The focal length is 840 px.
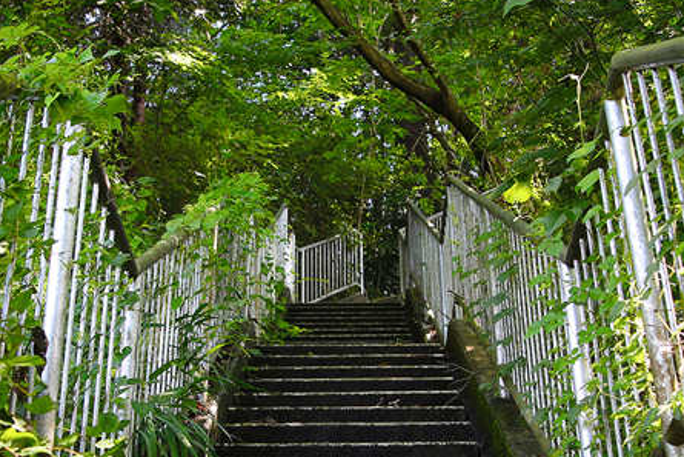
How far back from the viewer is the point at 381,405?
490 cm

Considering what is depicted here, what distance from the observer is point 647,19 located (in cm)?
368

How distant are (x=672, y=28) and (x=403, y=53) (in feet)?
16.0

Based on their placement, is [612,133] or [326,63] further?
[326,63]

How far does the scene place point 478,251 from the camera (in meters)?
4.96

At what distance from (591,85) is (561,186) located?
1.71 feet

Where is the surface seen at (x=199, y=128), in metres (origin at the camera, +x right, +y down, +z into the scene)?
(-1.58, -1.07, 9.53)

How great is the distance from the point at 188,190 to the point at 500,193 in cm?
562

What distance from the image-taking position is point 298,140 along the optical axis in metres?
13.6

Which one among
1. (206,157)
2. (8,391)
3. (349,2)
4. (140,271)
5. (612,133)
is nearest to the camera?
(8,391)

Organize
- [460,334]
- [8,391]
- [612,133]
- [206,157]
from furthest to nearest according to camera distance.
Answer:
[206,157], [460,334], [612,133], [8,391]

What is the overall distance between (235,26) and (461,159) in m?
3.01

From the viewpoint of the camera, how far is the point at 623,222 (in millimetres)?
2417

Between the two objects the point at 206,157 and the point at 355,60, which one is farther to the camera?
the point at 206,157

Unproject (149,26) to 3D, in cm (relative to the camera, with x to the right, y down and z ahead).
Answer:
(-194, -199, 883)

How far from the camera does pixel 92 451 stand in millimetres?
2592

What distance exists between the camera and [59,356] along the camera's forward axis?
7.78 ft

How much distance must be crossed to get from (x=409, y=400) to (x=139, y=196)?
275 centimetres

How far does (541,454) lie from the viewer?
3.49 m

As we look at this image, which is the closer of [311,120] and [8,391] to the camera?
[8,391]

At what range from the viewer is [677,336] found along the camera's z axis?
2.17m

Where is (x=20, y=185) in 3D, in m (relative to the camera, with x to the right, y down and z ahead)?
(-0.78, -0.10, 2.08)

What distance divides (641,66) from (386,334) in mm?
6036
